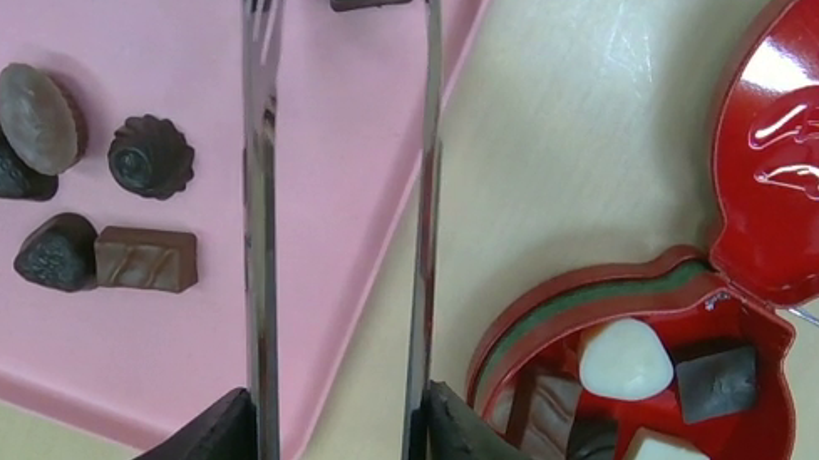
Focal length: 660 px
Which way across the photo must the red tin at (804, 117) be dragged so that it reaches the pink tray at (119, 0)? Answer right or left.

Left.

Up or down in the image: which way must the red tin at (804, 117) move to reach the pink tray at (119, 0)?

Up.

